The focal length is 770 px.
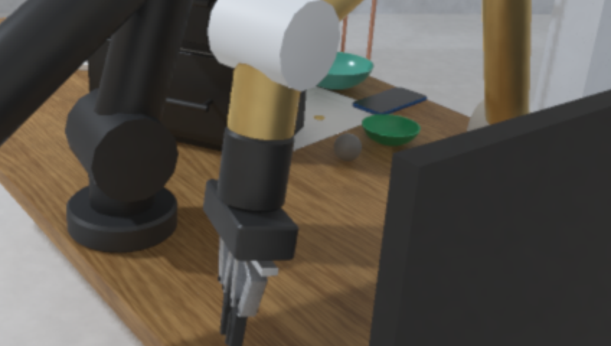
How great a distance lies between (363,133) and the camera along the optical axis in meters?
1.29

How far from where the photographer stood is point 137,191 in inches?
34.72

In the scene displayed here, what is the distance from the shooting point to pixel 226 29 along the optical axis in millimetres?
523

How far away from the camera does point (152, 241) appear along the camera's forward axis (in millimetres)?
908

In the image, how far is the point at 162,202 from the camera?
0.95 metres

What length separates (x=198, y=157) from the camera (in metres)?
1.15

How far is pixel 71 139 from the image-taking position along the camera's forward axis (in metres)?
0.90

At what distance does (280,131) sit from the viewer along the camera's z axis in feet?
1.77
